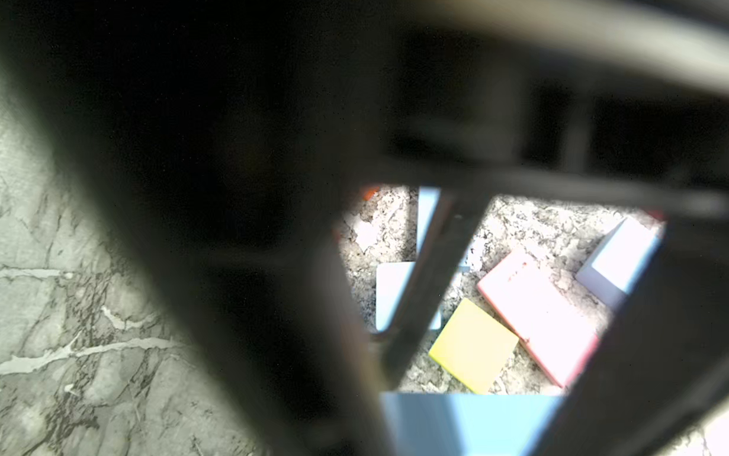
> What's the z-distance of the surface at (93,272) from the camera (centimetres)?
25.2 cm.
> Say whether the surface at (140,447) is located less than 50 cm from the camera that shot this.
Yes.
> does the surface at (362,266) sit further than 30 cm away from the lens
No.
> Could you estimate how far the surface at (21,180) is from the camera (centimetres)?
28.0 cm.
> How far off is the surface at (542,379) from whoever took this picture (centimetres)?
18.2 cm.
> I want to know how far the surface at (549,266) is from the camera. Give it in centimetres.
19.4 cm.
